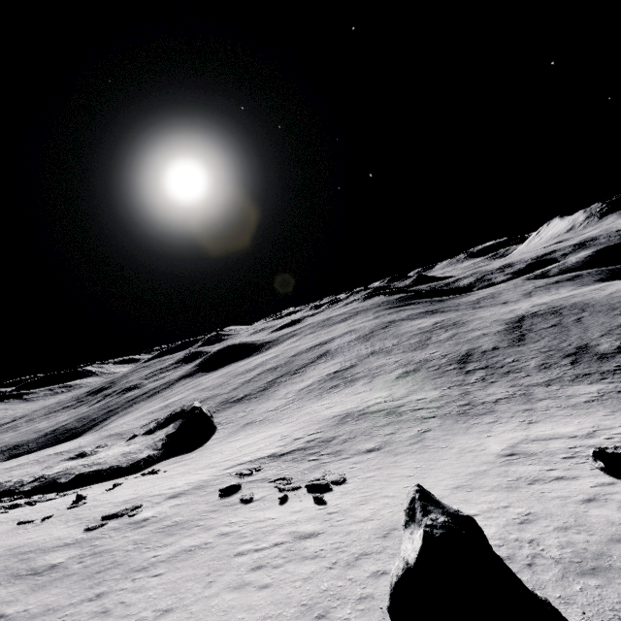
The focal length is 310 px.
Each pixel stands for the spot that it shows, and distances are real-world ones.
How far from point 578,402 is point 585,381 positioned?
555 centimetres

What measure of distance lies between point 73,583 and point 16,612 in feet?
4.90

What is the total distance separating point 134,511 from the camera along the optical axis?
17.4m

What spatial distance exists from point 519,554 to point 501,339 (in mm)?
41491

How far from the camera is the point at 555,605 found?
6.79 metres

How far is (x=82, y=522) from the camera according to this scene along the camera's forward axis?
17.6 metres

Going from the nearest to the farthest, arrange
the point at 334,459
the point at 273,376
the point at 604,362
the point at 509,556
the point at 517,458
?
the point at 509,556, the point at 517,458, the point at 334,459, the point at 604,362, the point at 273,376

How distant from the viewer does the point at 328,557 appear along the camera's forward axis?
9828mm

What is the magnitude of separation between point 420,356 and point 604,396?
2573cm

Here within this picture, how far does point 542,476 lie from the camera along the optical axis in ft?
43.4

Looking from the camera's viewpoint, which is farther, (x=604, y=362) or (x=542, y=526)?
(x=604, y=362)

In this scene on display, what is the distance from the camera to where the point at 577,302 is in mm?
49719

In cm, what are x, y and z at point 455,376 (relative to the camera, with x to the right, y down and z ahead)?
(1657, 759, 3547)

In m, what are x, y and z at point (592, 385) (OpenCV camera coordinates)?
(23.18, 6.18, 25.53)

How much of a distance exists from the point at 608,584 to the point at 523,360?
32.4 meters

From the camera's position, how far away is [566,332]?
3912 centimetres

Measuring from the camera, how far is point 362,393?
39062 mm

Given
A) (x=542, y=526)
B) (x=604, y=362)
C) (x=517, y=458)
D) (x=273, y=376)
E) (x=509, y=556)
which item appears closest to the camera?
(x=509, y=556)

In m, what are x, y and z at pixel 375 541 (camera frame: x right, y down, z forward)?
(2.16, 7.65, 10.26)

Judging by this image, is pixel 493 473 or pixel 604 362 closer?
pixel 493 473

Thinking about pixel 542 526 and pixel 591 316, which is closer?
pixel 542 526

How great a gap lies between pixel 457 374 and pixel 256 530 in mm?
30563

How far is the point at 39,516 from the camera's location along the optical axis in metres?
20.3
